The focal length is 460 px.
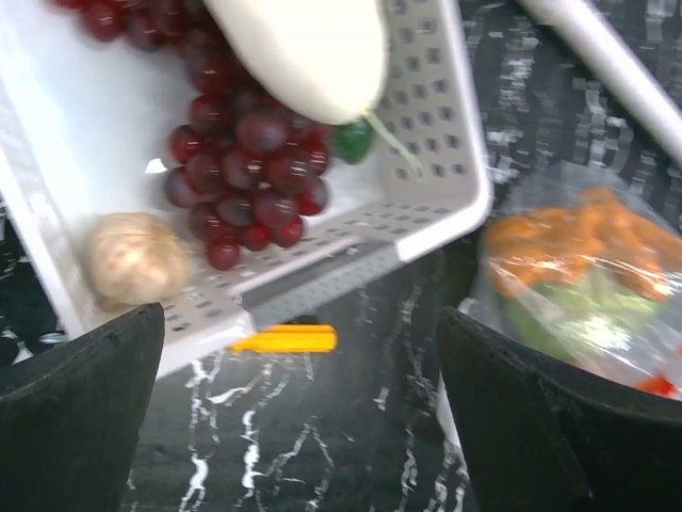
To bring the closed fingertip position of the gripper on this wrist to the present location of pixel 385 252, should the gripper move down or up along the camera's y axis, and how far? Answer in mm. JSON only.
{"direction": "up", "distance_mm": 21}

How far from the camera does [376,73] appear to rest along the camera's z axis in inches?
6.73

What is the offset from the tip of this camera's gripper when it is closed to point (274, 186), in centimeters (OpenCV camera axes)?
(-1.6, -5.1, 5.9)

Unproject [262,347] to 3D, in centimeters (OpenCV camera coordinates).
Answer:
(-4.6, 5.4, 26.8)

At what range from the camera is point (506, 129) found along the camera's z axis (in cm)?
36.9

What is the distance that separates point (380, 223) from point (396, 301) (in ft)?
0.297

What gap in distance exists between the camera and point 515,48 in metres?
0.364

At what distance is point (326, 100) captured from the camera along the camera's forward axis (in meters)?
0.166

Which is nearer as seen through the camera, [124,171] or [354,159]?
[124,171]

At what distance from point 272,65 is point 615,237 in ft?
0.829

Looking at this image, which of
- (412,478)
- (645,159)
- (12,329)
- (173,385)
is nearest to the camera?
(12,329)

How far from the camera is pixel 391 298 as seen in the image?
33.0 centimetres

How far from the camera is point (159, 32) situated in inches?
8.47

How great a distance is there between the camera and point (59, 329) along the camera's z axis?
0.226 metres

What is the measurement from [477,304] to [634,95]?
0.771 feet

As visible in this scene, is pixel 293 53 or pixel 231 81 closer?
pixel 293 53

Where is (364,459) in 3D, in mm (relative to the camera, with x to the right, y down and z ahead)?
(17, 147, 334)

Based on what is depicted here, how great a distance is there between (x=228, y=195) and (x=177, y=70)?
0.260 feet

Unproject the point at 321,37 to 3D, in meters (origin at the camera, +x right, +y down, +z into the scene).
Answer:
(-0.007, -0.074, 0.156)

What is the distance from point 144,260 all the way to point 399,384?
21.2cm

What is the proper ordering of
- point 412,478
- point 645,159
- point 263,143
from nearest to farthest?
point 263,143, point 412,478, point 645,159

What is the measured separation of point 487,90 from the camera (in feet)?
1.162

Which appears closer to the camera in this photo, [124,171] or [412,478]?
[124,171]

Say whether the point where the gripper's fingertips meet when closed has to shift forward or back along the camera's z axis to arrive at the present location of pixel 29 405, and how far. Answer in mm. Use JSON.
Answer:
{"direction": "back", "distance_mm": 75}

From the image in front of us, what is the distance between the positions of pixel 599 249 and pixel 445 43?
0.545ft

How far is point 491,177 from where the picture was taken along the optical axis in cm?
36.5

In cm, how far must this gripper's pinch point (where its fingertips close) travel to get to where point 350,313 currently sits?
16.8
